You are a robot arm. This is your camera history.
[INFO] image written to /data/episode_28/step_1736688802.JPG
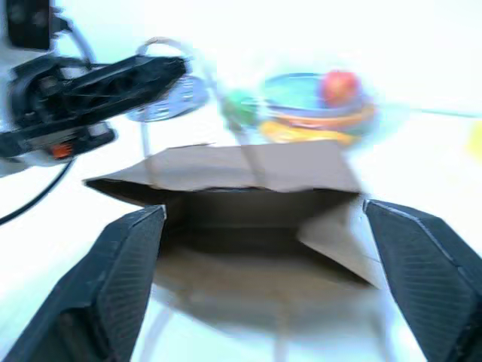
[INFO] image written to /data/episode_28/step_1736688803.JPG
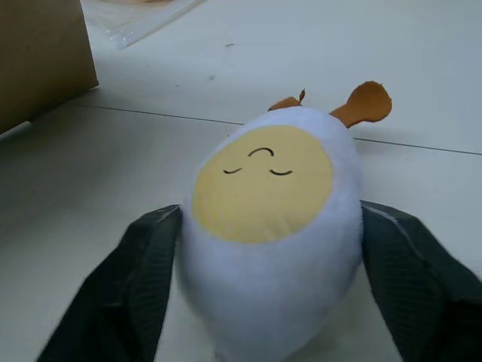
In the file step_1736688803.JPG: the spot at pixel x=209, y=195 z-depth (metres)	0.095
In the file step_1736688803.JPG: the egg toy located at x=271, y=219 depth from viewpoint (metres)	0.080
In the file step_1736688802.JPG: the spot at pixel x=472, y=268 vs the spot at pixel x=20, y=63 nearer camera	spot at pixel x=472, y=268
